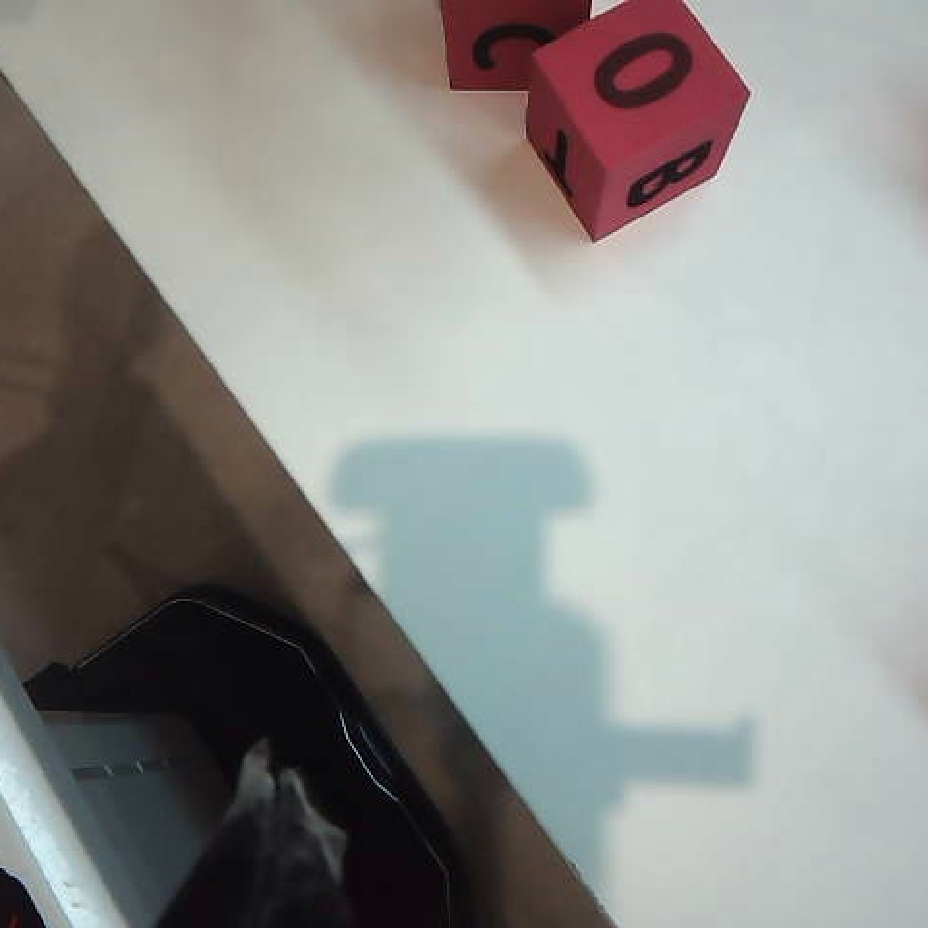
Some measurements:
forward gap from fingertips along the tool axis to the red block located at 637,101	238 millimeters.
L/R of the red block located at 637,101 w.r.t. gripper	Right.
